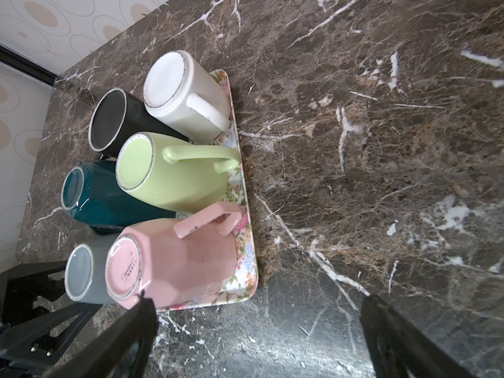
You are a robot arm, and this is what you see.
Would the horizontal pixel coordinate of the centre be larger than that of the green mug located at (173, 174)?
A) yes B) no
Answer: A)
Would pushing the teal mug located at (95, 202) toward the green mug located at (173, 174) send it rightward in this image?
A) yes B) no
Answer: A)
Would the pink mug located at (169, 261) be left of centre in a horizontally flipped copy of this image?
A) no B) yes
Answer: A)
